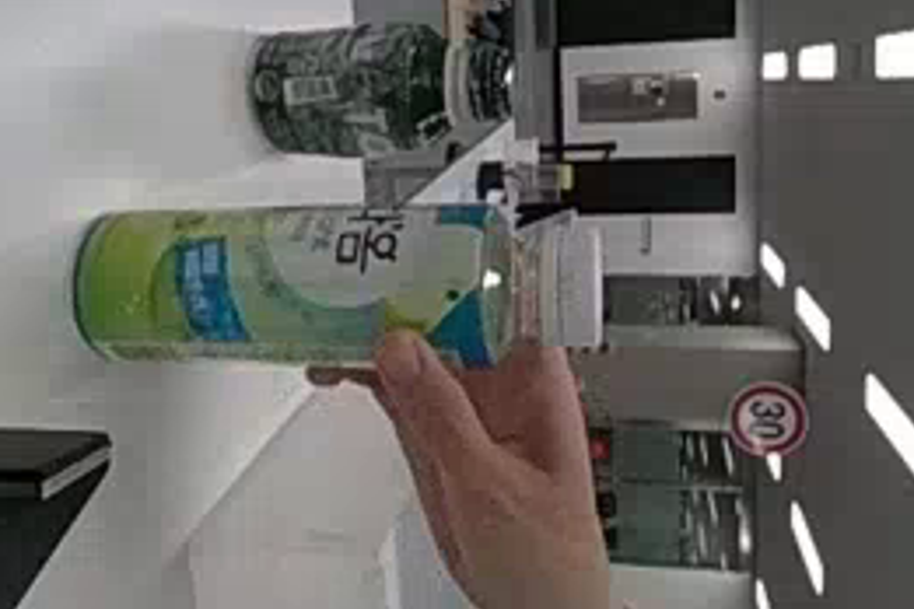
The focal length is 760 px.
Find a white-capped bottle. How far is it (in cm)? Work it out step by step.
Pixel: (292, 285)
Endpoints: (337, 208), (337, 362)
Size in pixels = 362 - 208 = 154 px
True size ~ 5.4 cm
Depth = focal length * true size / size in pixels = 760 * 5.4 / 154 = 26.6 cm
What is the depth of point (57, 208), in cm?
27.4
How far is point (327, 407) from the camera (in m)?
0.480
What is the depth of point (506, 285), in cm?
25.9
